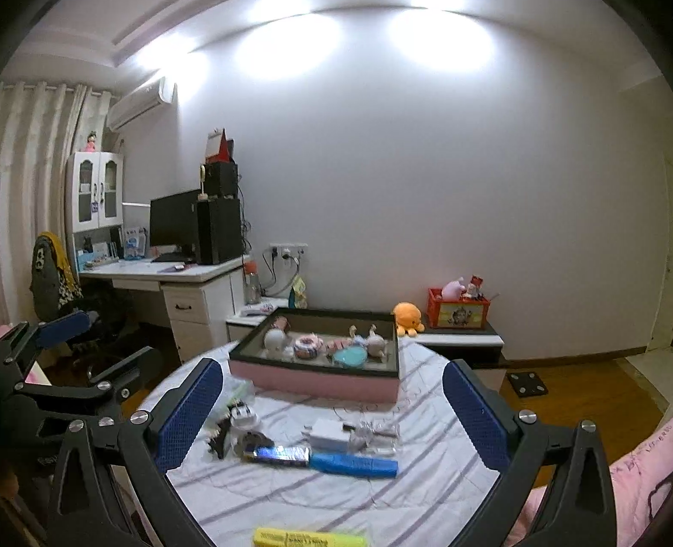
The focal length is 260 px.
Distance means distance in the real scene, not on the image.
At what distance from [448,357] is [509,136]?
4.445 ft

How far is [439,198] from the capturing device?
1366 millimetres

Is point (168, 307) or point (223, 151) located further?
point (223, 151)

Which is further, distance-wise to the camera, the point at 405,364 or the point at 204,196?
the point at 204,196

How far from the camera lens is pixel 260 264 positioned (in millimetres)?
1623

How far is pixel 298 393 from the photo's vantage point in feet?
1.259

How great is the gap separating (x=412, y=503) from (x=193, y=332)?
1.314 meters

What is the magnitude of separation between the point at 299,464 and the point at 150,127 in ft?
8.327

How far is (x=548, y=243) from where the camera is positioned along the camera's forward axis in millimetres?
1275

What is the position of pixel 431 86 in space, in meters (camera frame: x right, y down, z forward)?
(0.573, -1.130, 1.214)

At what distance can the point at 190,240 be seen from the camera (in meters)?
1.503

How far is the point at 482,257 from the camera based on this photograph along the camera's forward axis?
1.385 m

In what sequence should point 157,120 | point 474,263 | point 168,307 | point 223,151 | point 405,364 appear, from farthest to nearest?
point 157,120 → point 474,263 → point 223,151 → point 168,307 → point 405,364

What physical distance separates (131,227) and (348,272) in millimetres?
1956

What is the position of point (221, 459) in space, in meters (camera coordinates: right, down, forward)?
(-0.138, 0.222, 0.235)

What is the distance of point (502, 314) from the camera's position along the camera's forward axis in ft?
4.669

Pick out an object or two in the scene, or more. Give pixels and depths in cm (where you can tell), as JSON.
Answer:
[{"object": "teal round lid", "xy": [349, 357], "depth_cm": 43.0}, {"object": "orange plush octopus", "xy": [408, 318], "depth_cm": 123.5}, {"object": "doughnut-shaped toy", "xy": [308, 346], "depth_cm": 48.3}, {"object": "yellow highlighter pen", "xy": [308, 539]}, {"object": "red printed box", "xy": [458, 314], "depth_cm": 126.5}]

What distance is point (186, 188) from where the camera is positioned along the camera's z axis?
1628 millimetres
